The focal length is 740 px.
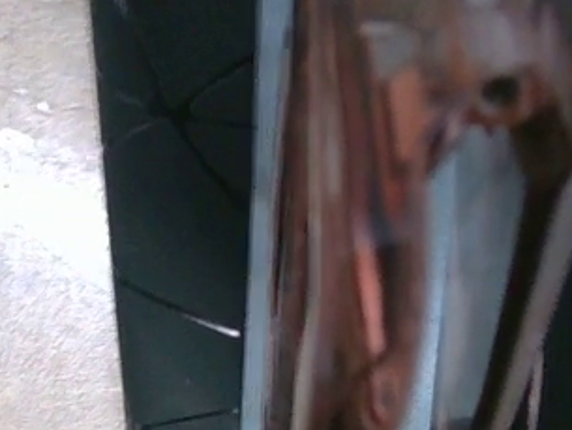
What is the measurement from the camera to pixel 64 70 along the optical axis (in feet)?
0.358

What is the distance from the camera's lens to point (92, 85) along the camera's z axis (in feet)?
0.363

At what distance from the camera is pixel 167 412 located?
5.30 inches

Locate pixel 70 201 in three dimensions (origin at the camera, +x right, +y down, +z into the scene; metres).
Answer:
(-0.036, -0.002, 0.120)

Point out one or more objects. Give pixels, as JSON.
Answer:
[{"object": "open black case", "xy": [173, 194]}, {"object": "brown sunglasses", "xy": [361, 194]}]

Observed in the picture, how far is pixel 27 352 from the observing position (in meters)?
0.135

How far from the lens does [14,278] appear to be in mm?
126

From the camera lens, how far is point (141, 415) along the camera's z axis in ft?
0.452

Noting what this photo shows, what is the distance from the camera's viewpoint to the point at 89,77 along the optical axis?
11.0 centimetres

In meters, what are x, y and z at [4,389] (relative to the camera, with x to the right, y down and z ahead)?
(-0.055, 0.034, 0.139)

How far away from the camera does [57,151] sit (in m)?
0.115
